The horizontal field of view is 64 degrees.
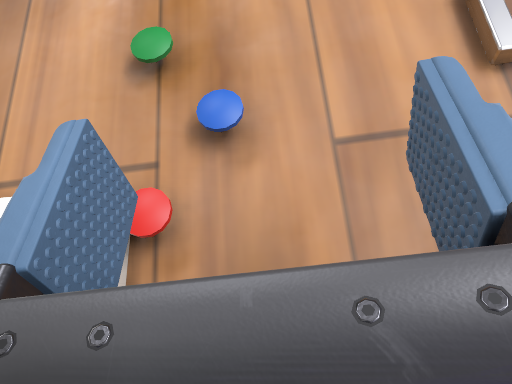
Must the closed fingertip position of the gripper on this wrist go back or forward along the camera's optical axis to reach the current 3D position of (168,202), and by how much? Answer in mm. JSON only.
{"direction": "forward", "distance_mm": 74}

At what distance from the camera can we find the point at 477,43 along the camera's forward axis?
0.239 metres

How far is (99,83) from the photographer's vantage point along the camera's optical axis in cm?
26.3

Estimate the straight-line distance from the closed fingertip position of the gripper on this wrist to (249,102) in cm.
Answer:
11.8

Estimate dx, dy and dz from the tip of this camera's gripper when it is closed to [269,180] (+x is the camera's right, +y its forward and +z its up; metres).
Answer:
(0.007, 0.091, -0.011)

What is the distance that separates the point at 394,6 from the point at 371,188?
0.127 m

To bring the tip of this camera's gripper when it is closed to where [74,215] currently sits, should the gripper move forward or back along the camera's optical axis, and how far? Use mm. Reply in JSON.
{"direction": "back", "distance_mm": 21}

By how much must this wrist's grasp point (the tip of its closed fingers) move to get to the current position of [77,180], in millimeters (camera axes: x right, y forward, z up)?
(-49, -17, -14)

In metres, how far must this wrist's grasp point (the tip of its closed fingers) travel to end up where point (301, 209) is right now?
0.089

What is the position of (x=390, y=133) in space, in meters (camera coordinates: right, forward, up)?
(0.073, 0.223, 0.032)

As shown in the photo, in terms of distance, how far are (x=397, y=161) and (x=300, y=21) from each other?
0.374 ft

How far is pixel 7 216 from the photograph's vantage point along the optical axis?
3.94 inches

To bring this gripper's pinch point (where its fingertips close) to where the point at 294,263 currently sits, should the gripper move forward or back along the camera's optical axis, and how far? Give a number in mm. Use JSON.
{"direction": "forward", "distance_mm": 71}

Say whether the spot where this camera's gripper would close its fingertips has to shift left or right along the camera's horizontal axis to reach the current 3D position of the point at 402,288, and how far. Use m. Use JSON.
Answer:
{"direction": "right", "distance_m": 0.022}

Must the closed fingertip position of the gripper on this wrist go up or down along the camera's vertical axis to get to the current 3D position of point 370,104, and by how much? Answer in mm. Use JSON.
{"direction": "up", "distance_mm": 33}

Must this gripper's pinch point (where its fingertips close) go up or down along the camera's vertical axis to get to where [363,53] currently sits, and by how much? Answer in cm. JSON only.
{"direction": "up", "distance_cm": 6.6}

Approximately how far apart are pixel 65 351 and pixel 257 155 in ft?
0.561

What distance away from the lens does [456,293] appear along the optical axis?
60 millimetres

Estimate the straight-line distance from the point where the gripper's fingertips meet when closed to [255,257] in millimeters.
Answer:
90

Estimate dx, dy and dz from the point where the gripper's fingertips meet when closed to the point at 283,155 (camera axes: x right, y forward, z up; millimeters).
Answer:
(15, 96, 3)
